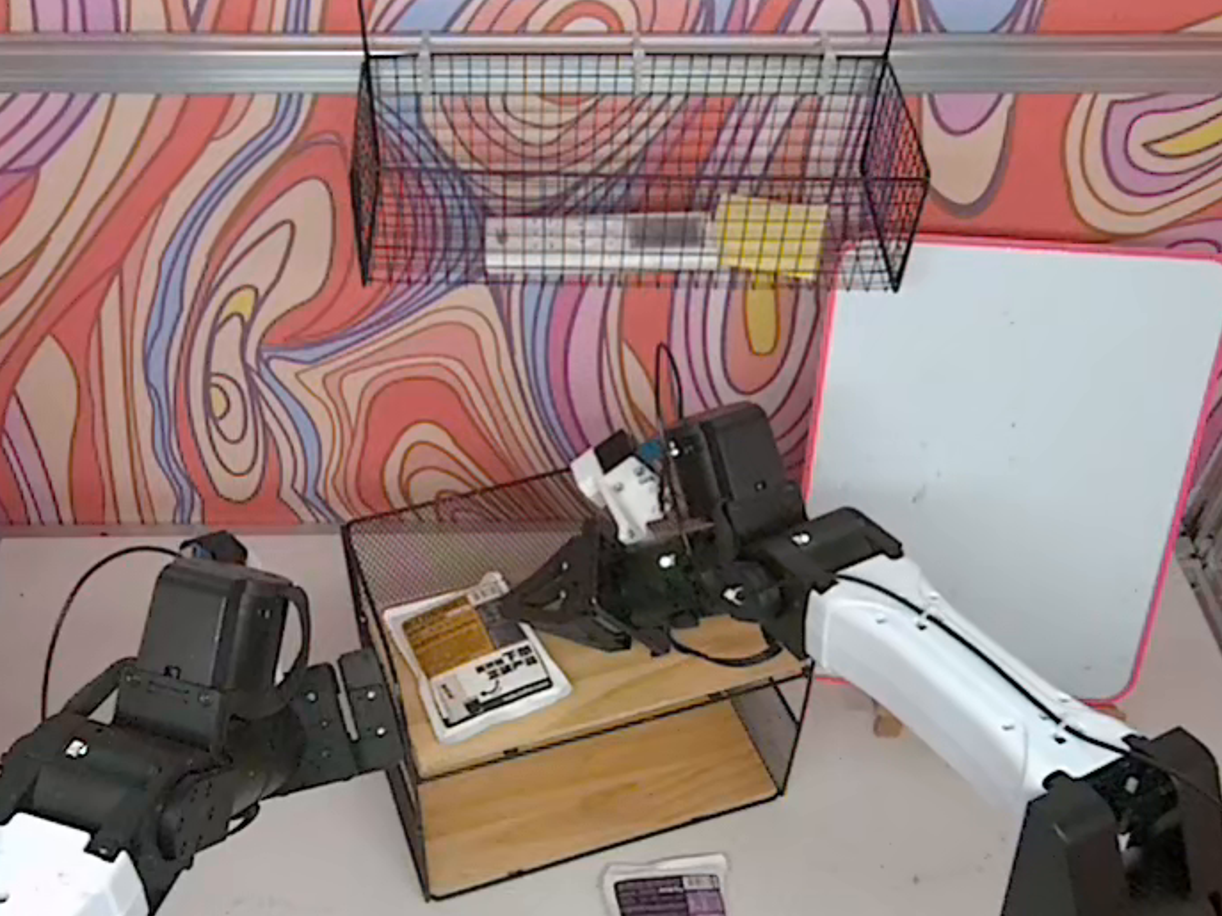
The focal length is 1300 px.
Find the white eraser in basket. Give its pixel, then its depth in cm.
(614, 239), 82.9 cm
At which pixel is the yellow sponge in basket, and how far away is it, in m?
(799, 233), 0.926 m
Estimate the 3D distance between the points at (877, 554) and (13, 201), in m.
0.723
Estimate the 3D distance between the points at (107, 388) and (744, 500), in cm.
64.3
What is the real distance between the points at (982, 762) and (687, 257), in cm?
39.5
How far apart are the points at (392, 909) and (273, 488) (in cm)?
44.8
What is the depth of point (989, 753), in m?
0.617
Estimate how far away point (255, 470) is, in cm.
121.9
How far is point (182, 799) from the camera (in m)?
0.538
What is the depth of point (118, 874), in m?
0.507
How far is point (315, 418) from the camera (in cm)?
117.5
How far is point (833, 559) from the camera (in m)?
0.716
